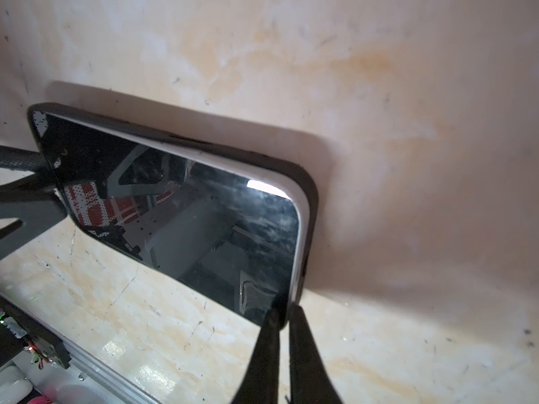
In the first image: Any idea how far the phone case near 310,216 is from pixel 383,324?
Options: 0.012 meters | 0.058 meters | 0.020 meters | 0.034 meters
0.058 meters
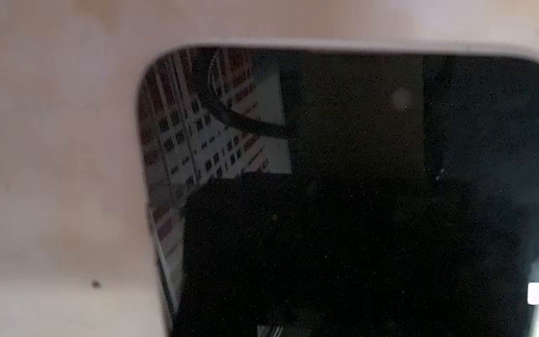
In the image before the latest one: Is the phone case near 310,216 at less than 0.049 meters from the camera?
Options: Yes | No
No
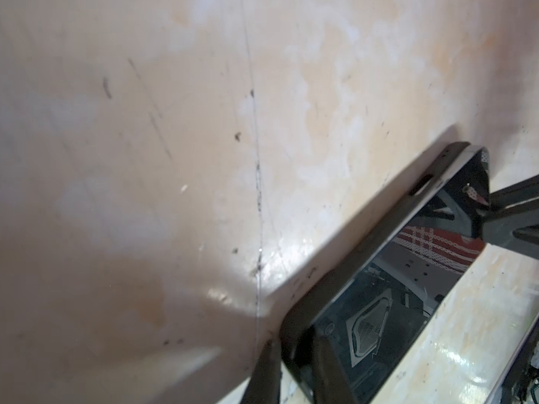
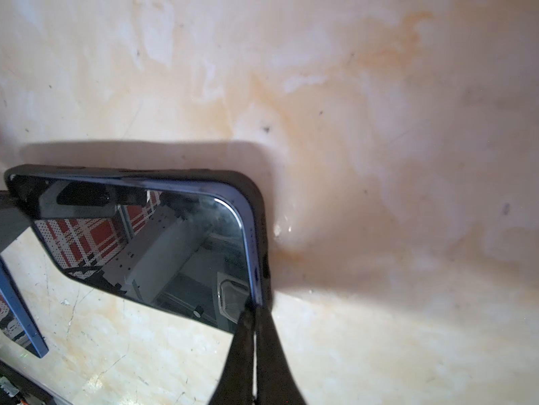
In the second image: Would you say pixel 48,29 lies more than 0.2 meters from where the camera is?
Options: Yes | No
No
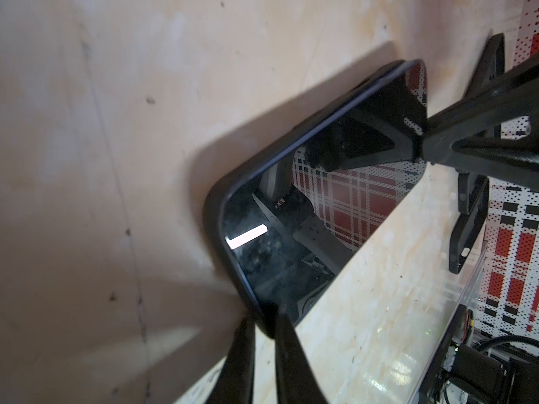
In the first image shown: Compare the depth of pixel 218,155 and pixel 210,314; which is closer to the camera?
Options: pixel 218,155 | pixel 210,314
pixel 218,155
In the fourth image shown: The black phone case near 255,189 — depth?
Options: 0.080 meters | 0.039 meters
0.080 meters
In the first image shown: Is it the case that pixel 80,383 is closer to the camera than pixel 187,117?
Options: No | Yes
No
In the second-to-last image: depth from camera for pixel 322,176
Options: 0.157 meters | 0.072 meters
0.072 meters
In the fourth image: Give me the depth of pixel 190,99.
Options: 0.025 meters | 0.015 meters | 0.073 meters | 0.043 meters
0.073 meters
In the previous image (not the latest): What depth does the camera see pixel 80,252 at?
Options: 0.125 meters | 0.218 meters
0.125 meters
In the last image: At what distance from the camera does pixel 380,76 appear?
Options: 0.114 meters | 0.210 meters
0.114 meters
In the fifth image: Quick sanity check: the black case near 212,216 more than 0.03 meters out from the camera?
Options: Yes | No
Yes
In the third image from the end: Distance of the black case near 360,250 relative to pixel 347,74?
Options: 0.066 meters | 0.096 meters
0.066 meters
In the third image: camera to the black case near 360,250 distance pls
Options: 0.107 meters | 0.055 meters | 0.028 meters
0.107 meters
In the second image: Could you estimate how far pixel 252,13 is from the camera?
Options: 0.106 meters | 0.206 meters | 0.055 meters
0.106 meters
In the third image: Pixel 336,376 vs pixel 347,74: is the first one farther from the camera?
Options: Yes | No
No
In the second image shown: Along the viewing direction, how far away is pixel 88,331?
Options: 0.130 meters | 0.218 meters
0.130 meters
